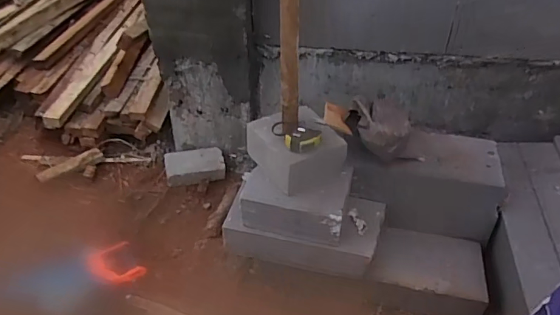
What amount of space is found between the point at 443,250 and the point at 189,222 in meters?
0.77

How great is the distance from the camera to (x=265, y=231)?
3.747 ft

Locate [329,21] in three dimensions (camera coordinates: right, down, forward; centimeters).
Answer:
(15.3, -41.9, 141.5)

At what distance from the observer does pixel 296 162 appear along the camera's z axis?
109.1cm

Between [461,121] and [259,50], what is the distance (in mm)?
716

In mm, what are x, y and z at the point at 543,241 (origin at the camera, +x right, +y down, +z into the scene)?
(663, 210, 1155)

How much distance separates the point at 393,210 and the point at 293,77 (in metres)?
0.49

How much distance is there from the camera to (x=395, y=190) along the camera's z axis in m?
1.24

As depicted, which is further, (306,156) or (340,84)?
(340,84)

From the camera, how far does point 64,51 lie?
2173mm

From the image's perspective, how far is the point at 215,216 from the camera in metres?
1.43

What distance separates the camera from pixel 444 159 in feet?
4.02

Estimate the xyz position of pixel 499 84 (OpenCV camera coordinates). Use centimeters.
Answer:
(70.1, -23.4, 146.3)

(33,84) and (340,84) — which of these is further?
(33,84)

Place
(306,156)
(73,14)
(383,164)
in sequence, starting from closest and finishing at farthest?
(306,156) < (383,164) < (73,14)

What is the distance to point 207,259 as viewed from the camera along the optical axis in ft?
4.45

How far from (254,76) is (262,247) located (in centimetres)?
61.2

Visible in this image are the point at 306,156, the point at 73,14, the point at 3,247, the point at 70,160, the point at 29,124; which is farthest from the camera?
the point at 73,14

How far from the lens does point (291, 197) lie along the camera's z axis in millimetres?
1112

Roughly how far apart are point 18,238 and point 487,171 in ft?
4.46

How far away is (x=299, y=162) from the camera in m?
1.09

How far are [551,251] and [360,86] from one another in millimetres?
738

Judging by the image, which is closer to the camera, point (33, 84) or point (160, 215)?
point (160, 215)
